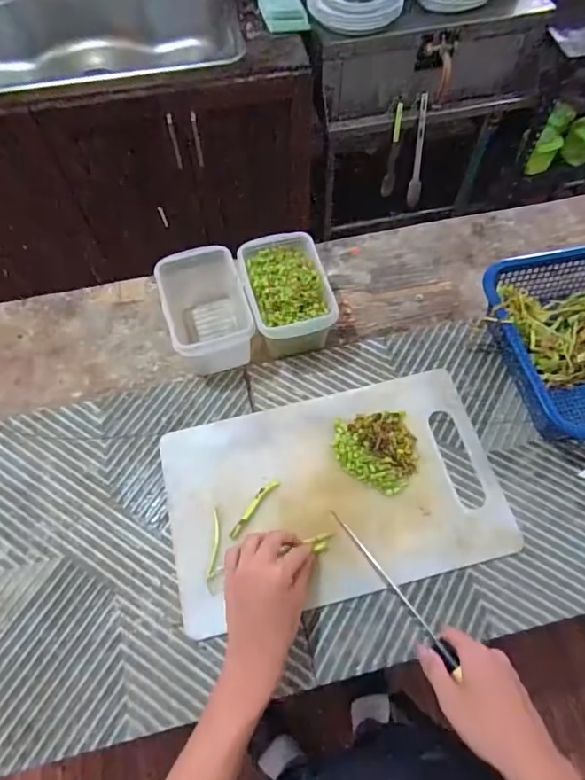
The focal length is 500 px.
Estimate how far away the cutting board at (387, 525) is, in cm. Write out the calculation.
Opposite edges: (172, 545), (488, 458)
Physical span across the view ≈ 39.9 cm
Apparent span = √((488 - 172)² + (545 - 458)²) = 328 px
Distance from the camera = focal length · physical span / apparent span = 500 · 39.9 / 328 = 60.8 cm
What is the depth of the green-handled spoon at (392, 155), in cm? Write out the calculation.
Opposite edges: (403, 102), (385, 197)
Physical span across the view ≈ 26.7 cm
Apparent span = √((403 - 385)² + (197 - 102)²) = 97 px
Distance from the camera = focal length · physical span / apparent span = 500 · 26.7 / 97 = 137.6 cm
